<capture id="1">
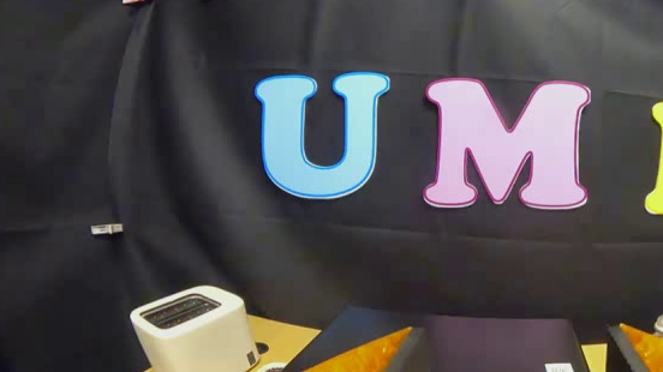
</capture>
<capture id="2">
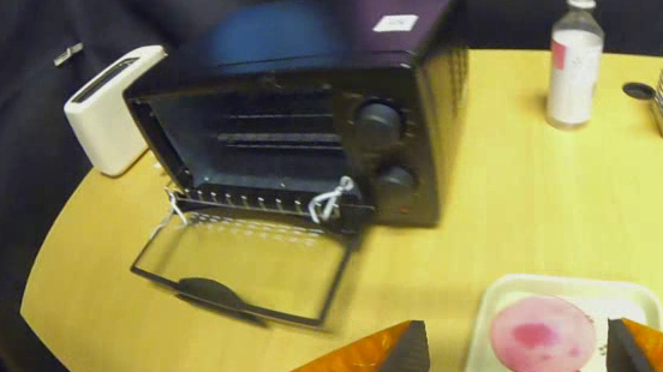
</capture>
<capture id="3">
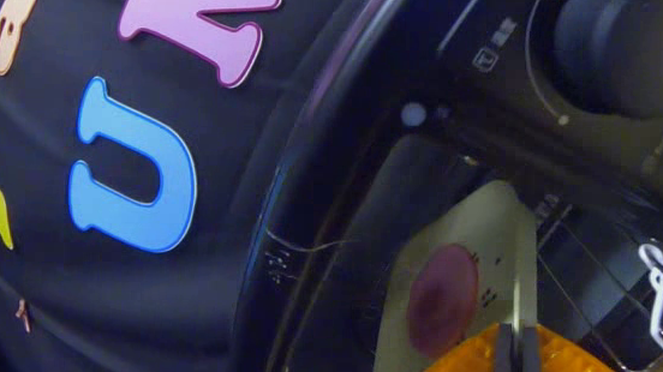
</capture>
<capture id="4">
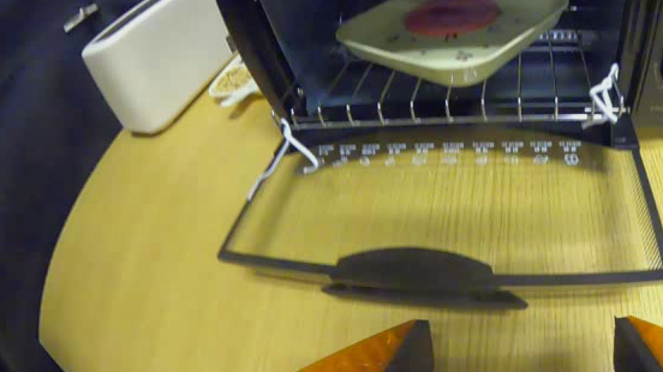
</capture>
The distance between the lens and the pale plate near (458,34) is 0.241m.
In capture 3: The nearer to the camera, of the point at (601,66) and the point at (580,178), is the point at (601,66).
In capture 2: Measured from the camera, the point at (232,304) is 0.346m away.
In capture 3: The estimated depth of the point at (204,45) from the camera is 0.615m.
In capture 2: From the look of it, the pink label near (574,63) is 0.361m from the camera.
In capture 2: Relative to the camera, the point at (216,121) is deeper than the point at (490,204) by 0.158m.
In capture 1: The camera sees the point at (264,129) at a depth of 0.954m.
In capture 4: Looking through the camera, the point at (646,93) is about 0.180m away.
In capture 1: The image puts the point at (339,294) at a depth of 0.920m.
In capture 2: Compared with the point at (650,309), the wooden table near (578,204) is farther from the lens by 0.106m.
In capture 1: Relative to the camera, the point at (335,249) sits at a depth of 0.912m.
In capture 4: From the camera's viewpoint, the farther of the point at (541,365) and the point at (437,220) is the point at (437,220).
